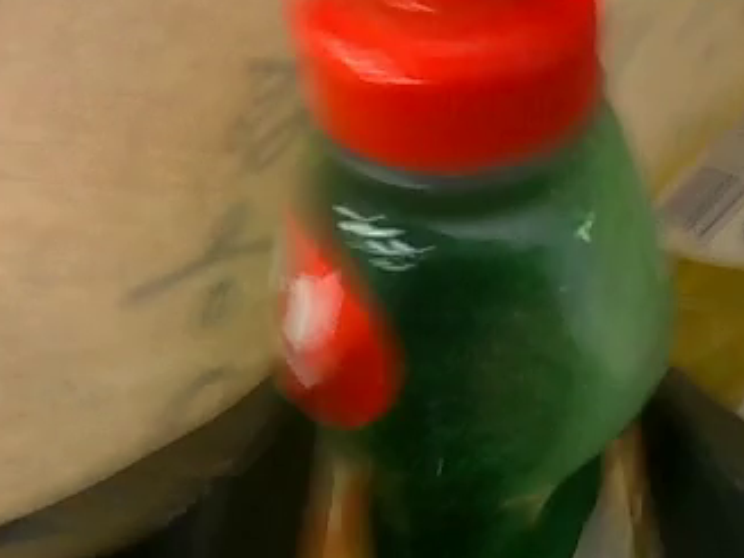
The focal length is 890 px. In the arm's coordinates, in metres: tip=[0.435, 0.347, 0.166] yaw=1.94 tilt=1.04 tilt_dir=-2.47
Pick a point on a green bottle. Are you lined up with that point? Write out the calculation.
Green bottle: at (474, 279)
Where the gripper would land, going straight down: (476, 365)
Offset right in the picture ≈ 0.020 m
Offset up in the picture ≈ 0.012 m
Picture right, in the arm's axes = (cos(yaw), sin(yaw)) = (cos(1.94), sin(1.94)) = (-0.361, 0.933)
Picture up, in the arm's axes = (-sin(yaw), cos(yaw)) = (-0.933, -0.361)
Move = offset right * picture right + offset up * picture up = 0.020 * (-0.361, 0.933) + 0.012 * (-0.933, -0.361) = (-0.018, 0.014) m
New position = tip + move = (0.435, 0.347) + (-0.018, 0.014) = (0.417, 0.361) m
Distance to move = sqrt((-0.018)^2 + 0.014^2) = 0.023 m
Lined up (within 0.02 m)? 0.023 >= 0.02, so no
